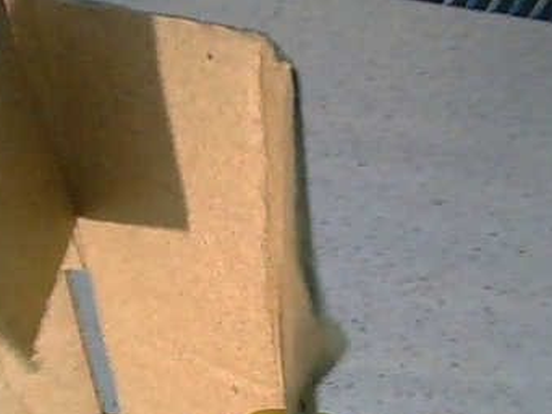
Query: Please report the distance between the lens and the point at 479,199. No need to be exact. Write numbers in words.
Result: four hundred forty-two millimetres
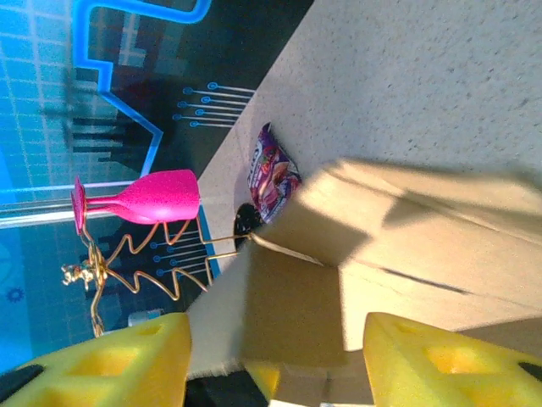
Query: Please report the distance between the lens and the point at 317,393. No need to be exact. Write numbers in words.
Result: two hundred seventy-nine millimetres
